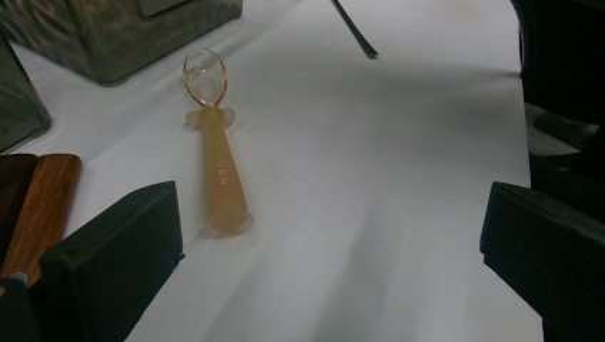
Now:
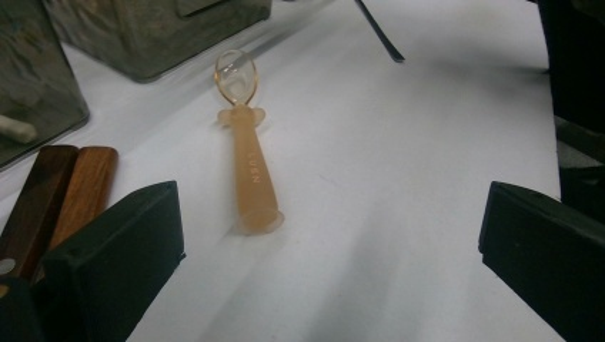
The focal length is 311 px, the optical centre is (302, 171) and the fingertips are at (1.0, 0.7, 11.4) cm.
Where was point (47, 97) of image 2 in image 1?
[4, 104]
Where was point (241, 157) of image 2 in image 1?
[210, 159]
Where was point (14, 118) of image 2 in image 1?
out of view
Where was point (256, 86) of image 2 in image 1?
[226, 86]
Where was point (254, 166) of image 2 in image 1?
[222, 168]
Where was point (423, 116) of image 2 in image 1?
[397, 113]
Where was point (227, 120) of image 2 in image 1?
[196, 121]
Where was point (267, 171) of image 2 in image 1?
[236, 172]
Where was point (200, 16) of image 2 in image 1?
[166, 16]
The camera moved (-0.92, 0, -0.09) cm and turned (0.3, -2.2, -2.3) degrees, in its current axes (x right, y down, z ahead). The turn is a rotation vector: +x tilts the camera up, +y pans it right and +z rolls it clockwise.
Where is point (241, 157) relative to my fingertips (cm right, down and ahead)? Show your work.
In image 1: (210, 159)
Lens distortion: small
With the camera's turn undone = (210, 159) rotated by (-0.3, 2.2, 2.3) degrees = (223, 157)
Disparity in x = 223 - 241 = -18 px
Pixels from centre = 223 - 302 = -79 px
Depth = (focal length * move right - pixels from centre * move ahead) / disparity = (311 * (-0.92) - (-79) * (-0.09)) / (-18) = (-286.12 - 7.11) / (-18) = -293.23 / (-18) = 16.3 cm
Right of the camera = (x - centre x) * depth / focal length = (241 - 302) * 16.3 / 311 = -3.2 cm
Down from the camera = (y - centre y) * depth / focal length = (157 - 171) * 16.3 / 311 = -0.7 cm
From the fingertips = (right, down, depth) - fingertips = (-3.2, -0.7, 16.3) - (1.0, 0.7, 11.4) = (-4.2, -1.4, 4.9) cm
Between the fingers? no
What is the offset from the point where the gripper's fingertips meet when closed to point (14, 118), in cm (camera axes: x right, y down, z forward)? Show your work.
In image 1: out of view, so can't triangulate
Estimated depth ~ 13.7 cm
Right of the camera = (x - centre x) * depth / focal length = (14 - 302) * 13.7 / 311 = -12.7 cm
Down from the camera = (y - centre y) * depth / focal length = (118 - 171) * 13.7 / 311 = -2.3 cm
From the fingertips = (right, down, depth) - fingertips = (-12.7, -2.3, 13.7) - (1.0, 0.7, 11.4) = (-13.7, -3.0, 2.3) cm
Between the fingers? no
